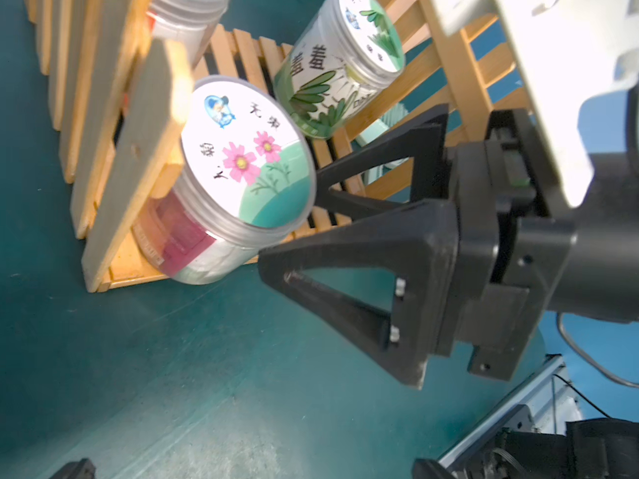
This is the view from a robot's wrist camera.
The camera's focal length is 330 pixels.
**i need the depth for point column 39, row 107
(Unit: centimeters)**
19.5 cm

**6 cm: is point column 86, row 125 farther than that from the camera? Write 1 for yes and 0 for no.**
1

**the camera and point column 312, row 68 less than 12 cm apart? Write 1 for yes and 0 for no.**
0

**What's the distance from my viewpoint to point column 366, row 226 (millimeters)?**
138 mm

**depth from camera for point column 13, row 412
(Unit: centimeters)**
13.8 cm

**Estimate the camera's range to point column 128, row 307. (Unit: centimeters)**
19.5 cm

